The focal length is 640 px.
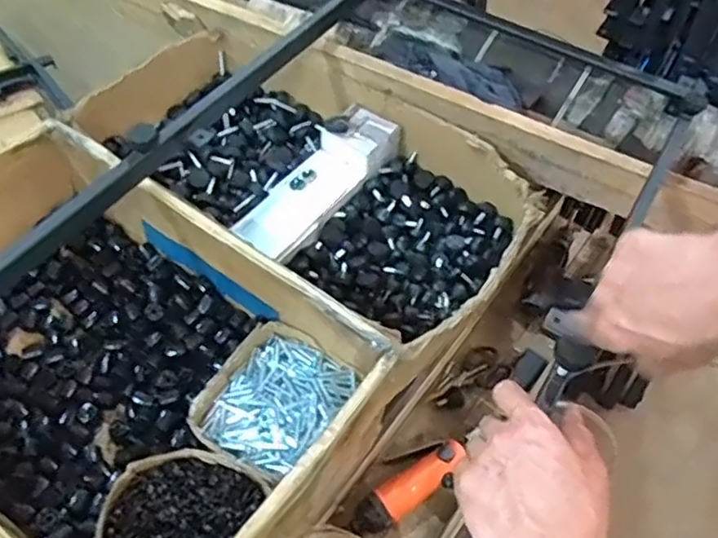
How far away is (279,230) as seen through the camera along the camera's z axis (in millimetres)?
816

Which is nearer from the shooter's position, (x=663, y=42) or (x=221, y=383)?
(x=221, y=383)

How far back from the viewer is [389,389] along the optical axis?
2.116 feet

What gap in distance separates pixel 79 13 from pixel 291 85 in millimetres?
1828

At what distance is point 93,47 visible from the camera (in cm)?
218.4

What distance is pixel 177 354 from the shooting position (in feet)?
2.457

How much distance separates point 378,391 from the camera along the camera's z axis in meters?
0.635

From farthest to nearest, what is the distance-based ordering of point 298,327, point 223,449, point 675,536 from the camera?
point 675,536 > point 298,327 > point 223,449

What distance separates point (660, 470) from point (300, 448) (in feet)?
3.613

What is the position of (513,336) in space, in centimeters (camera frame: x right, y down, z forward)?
(21.9, 9.5, 90.6)

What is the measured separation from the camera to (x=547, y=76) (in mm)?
882

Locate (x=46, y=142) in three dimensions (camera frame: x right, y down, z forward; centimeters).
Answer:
(-37.6, -15.3, 77.1)

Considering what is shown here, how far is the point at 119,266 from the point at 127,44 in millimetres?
1524

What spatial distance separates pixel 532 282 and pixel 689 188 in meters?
0.242

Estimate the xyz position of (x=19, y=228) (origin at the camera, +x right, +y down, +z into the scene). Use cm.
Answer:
(-43.0, -5.1, 81.1)

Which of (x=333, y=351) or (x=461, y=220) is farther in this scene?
(x=461, y=220)

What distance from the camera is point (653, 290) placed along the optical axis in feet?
1.397

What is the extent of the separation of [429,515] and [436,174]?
46.1 cm

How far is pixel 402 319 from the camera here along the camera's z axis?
817mm

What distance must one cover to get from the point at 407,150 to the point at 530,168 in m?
0.178

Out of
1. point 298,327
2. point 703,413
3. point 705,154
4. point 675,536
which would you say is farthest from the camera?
point 703,413

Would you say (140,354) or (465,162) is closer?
(140,354)

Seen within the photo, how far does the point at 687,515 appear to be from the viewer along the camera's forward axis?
1370mm
